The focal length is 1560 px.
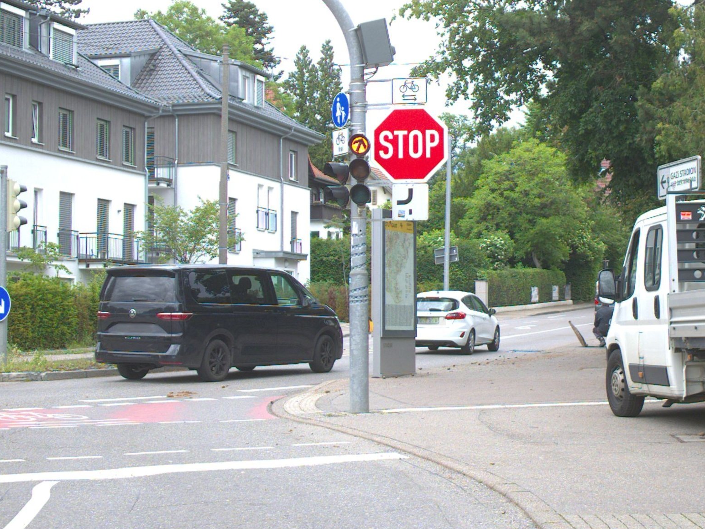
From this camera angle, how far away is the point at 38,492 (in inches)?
418

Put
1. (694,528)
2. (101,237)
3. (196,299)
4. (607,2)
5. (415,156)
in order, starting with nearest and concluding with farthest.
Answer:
(694,528) < (415,156) < (196,299) < (607,2) < (101,237)

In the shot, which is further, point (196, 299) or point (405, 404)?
point (196, 299)

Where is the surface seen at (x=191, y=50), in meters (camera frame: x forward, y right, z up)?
(71.98, -7.38, 9.78)

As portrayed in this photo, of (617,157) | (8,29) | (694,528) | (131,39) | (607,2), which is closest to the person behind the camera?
(694,528)

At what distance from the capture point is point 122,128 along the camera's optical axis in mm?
60114

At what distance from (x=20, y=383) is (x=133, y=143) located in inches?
1482

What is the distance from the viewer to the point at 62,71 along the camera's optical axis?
54.9 metres

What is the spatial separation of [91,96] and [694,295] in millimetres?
45784

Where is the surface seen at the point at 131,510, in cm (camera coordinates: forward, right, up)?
(985, -139, -154)

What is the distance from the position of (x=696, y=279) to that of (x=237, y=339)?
12174 mm

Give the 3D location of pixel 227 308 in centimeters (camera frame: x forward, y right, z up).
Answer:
(2518, -202, -70)

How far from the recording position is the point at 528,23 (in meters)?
26.3

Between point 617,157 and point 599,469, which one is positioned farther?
point 617,157

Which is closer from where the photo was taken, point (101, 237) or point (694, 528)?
point (694, 528)

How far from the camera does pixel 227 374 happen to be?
2559cm

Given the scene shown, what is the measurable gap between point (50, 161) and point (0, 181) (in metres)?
3.16

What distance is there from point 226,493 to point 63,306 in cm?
3269

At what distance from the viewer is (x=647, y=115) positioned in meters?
27.9

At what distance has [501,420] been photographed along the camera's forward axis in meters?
16.3

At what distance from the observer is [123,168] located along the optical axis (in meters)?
59.8

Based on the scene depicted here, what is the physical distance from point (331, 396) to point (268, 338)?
5156mm

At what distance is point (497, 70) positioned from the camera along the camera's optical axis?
29.4 metres
